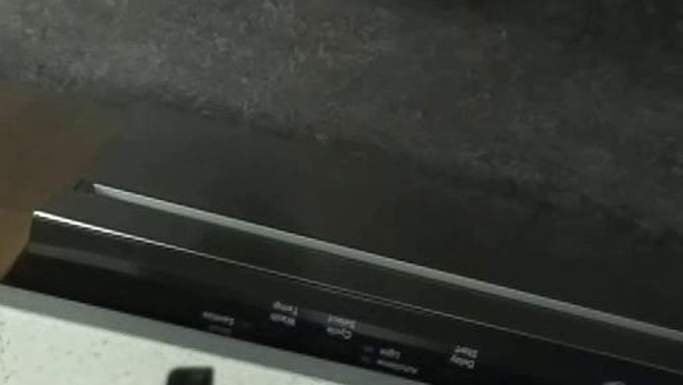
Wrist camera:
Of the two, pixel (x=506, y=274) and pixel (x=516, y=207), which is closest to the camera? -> It looks like pixel (x=506, y=274) is nearer.
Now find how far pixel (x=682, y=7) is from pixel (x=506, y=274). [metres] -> Best guess: 0.85 m.
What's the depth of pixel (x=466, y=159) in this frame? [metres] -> 1.41 m, roughly.
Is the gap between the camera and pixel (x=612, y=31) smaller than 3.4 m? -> Yes.
